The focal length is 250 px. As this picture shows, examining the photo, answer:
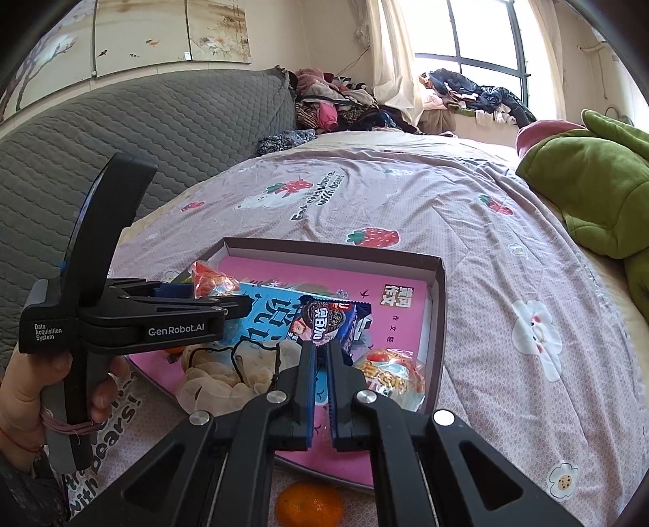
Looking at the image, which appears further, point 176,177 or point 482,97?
point 482,97

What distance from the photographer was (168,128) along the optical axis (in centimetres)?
69.6

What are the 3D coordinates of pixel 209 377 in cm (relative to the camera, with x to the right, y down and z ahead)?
(-7.0, 5.7, 13.4)

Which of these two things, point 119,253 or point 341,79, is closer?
point 119,253

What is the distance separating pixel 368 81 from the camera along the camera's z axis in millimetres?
1809

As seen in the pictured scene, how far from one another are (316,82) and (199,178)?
130.7 centimetres

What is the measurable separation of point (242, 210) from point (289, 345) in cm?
41.0

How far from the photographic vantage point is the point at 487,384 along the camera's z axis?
0.15 m

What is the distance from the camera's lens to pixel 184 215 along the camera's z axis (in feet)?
1.75

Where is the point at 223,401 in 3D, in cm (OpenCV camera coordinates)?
(-5.5, 6.5, 12.0)

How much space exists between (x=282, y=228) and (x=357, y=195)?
16.7cm

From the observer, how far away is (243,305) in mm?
194

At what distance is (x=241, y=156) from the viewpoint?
1076 millimetres

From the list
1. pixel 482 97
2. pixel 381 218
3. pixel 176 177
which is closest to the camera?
pixel 381 218

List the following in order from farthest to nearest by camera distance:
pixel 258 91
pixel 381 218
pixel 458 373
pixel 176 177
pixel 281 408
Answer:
pixel 258 91 > pixel 176 177 > pixel 381 218 > pixel 458 373 > pixel 281 408

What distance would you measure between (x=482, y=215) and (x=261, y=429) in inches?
17.47

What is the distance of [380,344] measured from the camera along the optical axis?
0.671 ft

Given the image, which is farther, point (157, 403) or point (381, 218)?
point (381, 218)

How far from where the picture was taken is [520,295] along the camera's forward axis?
0.706ft

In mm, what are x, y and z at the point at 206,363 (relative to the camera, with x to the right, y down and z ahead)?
(-83, 57, 158)

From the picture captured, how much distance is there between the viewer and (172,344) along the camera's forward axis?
0.361ft

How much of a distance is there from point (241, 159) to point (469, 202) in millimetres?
1077

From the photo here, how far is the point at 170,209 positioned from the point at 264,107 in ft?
3.30
